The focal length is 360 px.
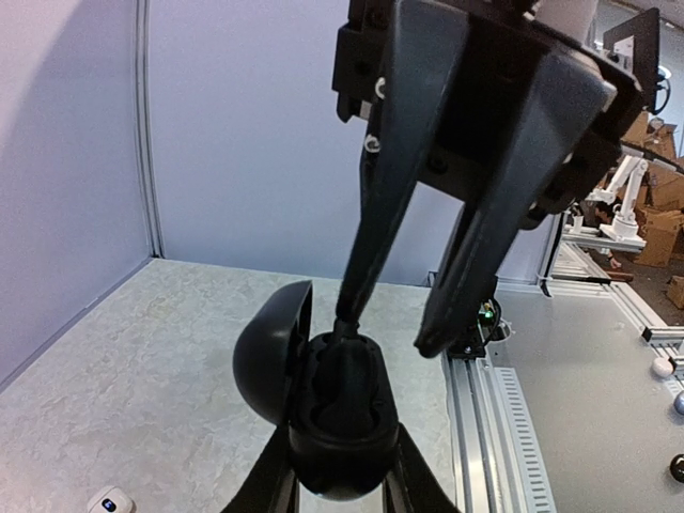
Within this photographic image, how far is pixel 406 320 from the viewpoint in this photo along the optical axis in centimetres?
68.4

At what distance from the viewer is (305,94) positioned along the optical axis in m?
0.736

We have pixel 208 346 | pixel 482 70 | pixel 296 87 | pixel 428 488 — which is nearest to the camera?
pixel 428 488

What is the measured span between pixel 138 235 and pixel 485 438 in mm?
896

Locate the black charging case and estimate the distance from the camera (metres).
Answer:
(348, 410), 0.068 metres

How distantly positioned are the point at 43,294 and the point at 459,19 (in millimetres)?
773

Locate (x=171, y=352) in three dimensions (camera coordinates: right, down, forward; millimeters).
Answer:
(-284, 172, 559)

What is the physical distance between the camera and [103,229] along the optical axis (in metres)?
0.716

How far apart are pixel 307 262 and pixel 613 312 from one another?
2.551ft

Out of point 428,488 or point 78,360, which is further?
point 78,360

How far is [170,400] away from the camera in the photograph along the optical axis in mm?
463

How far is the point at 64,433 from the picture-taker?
0.366 meters

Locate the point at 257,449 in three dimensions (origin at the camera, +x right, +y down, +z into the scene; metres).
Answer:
(-0.103, 0.250, 0.404)

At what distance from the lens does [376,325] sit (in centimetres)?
66.3

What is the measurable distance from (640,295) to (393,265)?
272.2 cm

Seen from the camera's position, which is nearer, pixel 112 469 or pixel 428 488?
pixel 428 488

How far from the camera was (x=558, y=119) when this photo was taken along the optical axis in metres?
0.067

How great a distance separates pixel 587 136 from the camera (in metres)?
0.091
